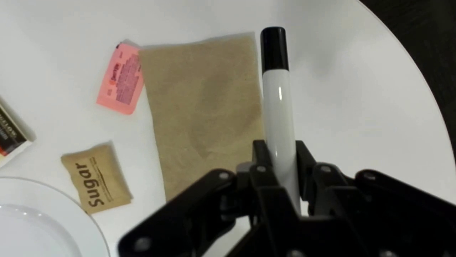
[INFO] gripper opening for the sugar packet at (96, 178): 0.046 m
